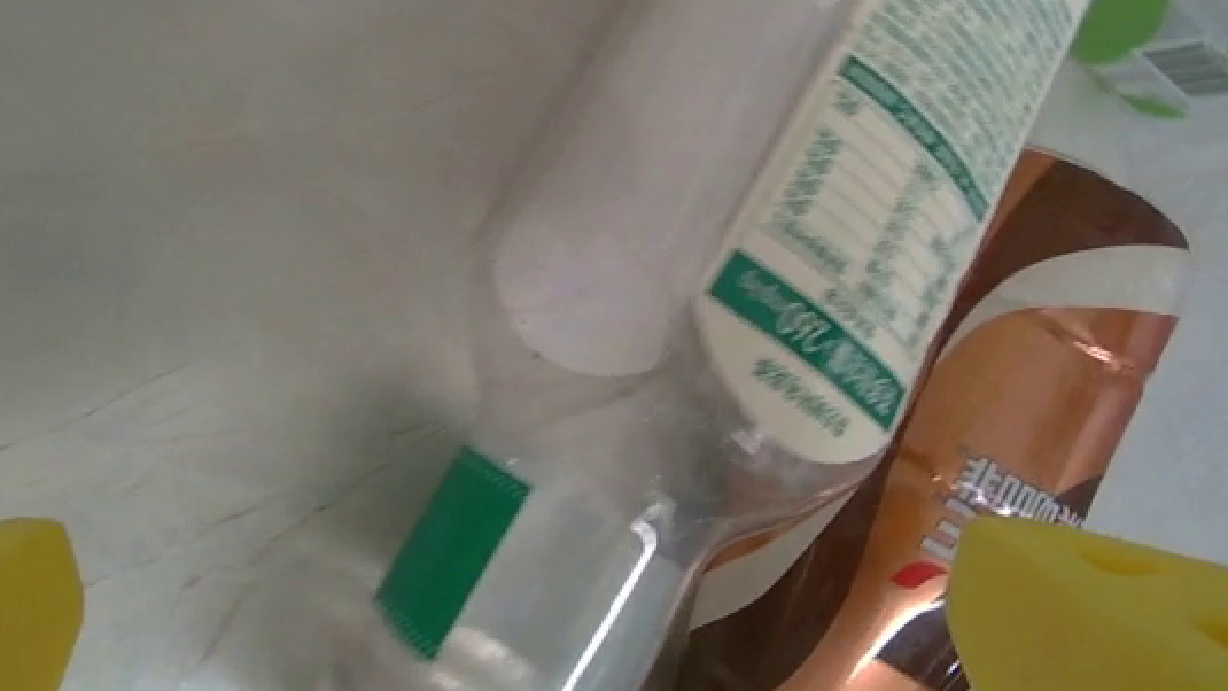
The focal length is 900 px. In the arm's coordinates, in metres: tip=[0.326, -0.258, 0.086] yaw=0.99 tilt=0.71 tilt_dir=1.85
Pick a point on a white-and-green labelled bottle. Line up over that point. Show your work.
White-and-green labelled bottle: pixel (887, 154)
Where the gripper would land: (318, 462)
Gap right in the picture ≈ 0.057 m
Gap up in the picture ≈ 0.047 m
Picture right, in the arm's axes = (cos(yaw), sin(yaw)) = (cos(0.99), sin(0.99)) = (0.549, 0.836)
Picture up, in the arm's axes = (-sin(yaw), cos(yaw)) = (-0.836, 0.549)
Move = gap right × picture right + gap up × picture up = 0.057 × (0.549, 0.836) + 0.047 × (-0.836, 0.549) = (-0.008, 0.073) m
Goal = tip + move = (0.326, -0.258) + (-0.008, 0.073) = (0.318, -0.185) m
Length of the move = √((-0.008)² + 0.073²) = 0.073 m
Lined up before the move (within 0.02 m)? 0.073 ≥ 0.02, so no
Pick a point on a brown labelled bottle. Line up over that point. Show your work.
Brown labelled bottle: pixel (1013, 432)
Where the gripper would land: (318, 462)
Gap right in the picture ≈ 0.098 m
Gap up in the picture ≈ 0.004 m
Picture right, in the arm's axes = (cos(yaw), sin(yaw)) = (cos(0.99), sin(0.99)) = (0.549, 0.836)
Picture up, in the arm's axes = (-sin(yaw), cos(yaw)) = (-0.836, 0.549)
Move = gap right × picture right + gap up × picture up = 0.098 × (0.549, 0.836) + 0.004 × (-0.836, 0.549) = (0.050, 0.084) m
Goal = tip + move = (0.326, -0.258) + (0.050, 0.084) = (0.376, -0.174) m
Length of the move = √(0.050² + 0.084²) = 0.098 m
Lined up before the move (within 0.02 m)? 0.098 ≥ 0.02, so no
